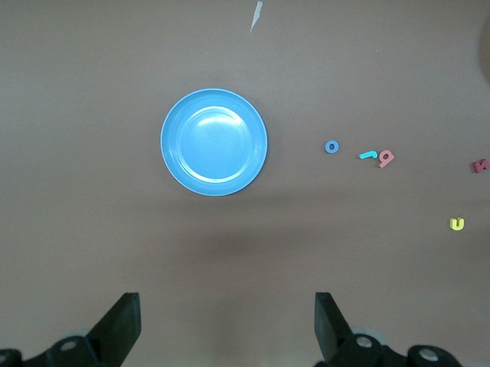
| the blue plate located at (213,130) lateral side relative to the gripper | Left. |
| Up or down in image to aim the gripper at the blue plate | Up. |
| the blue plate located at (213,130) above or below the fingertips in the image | Above. |
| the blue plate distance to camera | 22.1in. |
